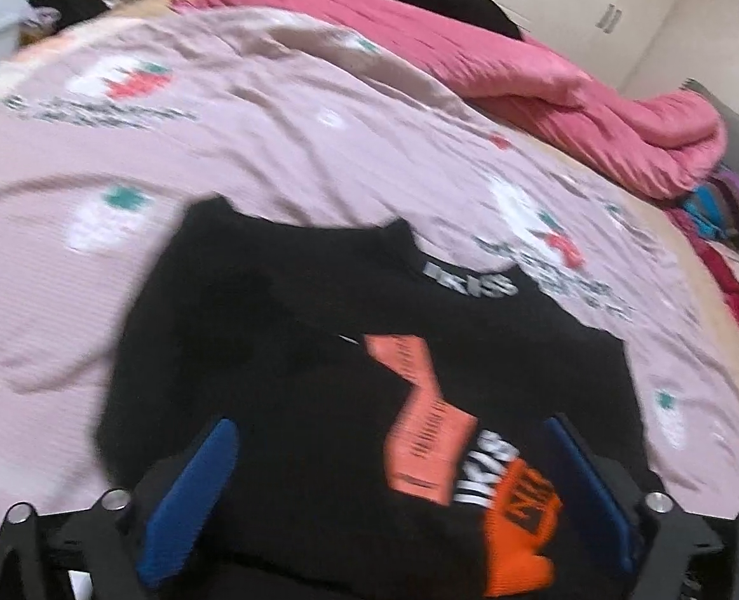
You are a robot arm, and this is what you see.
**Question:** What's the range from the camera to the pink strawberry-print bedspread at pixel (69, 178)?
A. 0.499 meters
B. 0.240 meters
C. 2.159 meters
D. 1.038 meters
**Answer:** B. 0.240 meters

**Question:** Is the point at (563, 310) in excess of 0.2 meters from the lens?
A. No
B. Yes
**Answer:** B. Yes

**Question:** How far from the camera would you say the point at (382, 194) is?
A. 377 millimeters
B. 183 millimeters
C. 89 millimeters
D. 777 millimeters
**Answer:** A. 377 millimeters

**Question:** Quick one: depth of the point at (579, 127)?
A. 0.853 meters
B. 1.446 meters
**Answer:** A. 0.853 meters

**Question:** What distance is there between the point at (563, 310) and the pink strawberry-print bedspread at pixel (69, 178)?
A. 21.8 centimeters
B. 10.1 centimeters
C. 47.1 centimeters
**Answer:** C. 47.1 centimeters

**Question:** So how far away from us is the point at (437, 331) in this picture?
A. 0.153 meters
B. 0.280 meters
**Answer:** B. 0.280 meters

